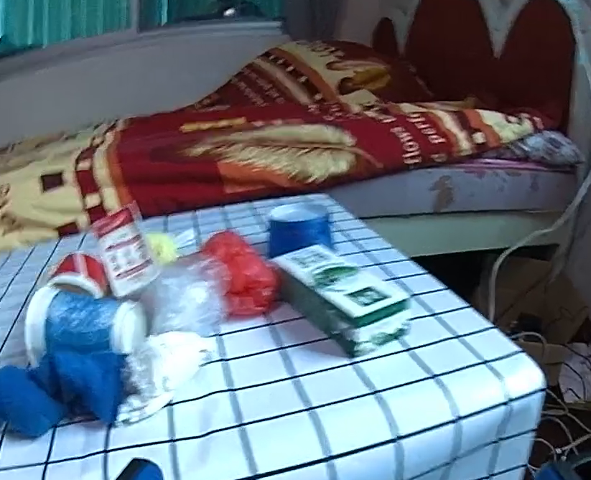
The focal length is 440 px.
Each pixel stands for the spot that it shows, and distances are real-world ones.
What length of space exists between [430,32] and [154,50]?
125.7 centimetres

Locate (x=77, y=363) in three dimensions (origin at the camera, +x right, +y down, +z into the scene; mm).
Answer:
(-144, 72, 252)

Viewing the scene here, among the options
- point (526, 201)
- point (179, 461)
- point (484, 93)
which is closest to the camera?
point (179, 461)

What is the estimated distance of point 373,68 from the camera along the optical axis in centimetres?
155.7

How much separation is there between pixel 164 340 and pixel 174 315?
0.026 meters

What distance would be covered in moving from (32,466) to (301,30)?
7.179 feet

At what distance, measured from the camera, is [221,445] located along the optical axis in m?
0.242

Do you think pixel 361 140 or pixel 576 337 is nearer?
pixel 361 140

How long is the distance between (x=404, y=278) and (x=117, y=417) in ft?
0.989

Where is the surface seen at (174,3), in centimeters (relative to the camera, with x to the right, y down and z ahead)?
(-64.9, -127.5, 202.8)

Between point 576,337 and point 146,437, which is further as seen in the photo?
point 576,337

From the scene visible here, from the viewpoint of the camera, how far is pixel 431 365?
11.78 inches

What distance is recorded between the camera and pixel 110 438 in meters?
0.249

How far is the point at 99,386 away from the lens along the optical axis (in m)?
0.249

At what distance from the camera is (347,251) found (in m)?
0.511

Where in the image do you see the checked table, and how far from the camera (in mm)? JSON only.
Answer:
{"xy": [286, 438], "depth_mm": 245}

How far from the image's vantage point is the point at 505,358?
29.7 cm

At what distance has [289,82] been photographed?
1.625m
